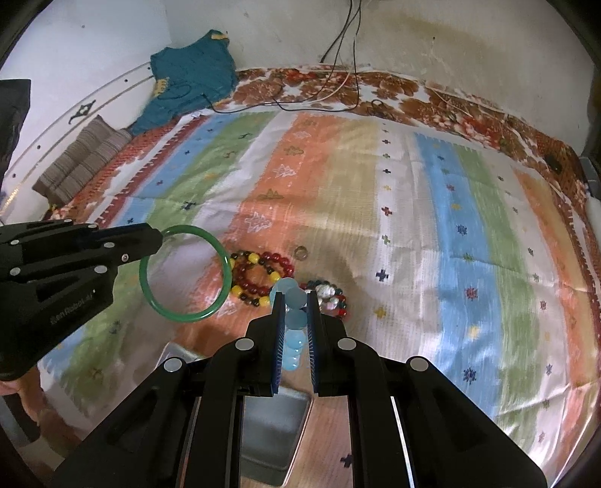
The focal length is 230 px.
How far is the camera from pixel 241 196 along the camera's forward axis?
378 mm

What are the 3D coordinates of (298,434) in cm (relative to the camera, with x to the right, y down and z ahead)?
(-0.1, 14.6, 13.3)

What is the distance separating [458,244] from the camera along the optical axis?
0.302m

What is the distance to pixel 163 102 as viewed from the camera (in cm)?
63.3

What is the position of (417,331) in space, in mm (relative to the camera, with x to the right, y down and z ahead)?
(135, 100, 230)

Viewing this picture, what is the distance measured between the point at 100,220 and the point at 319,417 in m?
0.554

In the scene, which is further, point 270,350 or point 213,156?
point 213,156

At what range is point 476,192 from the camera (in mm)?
375

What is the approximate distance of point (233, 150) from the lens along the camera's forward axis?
47.1 centimetres

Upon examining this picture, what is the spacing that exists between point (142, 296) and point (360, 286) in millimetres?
289

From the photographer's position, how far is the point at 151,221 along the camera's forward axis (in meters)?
0.357

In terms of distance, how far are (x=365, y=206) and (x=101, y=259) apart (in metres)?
0.342

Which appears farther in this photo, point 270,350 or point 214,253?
point 214,253

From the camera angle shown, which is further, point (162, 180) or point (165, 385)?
point (162, 180)

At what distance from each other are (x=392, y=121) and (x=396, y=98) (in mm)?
166

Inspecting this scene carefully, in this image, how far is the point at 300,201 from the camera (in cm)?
36.6

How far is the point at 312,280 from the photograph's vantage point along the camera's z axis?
0.937 feet

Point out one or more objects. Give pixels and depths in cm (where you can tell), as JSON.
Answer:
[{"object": "metal tin", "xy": [274, 433], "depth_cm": 17.3}, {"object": "pale blue bead bracelet", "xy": [294, 298]}]
